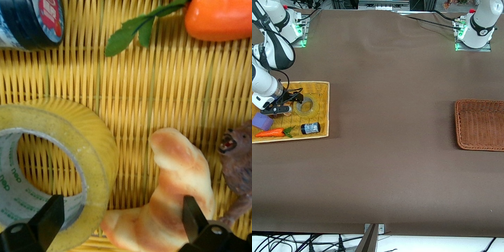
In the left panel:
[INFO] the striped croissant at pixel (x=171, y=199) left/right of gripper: right
